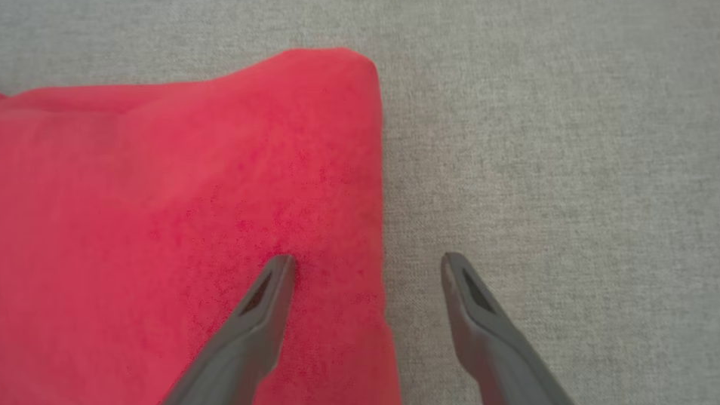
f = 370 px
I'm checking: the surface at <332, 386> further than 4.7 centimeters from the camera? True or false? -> true
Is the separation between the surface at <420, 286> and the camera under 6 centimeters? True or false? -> false
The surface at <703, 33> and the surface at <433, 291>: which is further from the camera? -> the surface at <703, 33>
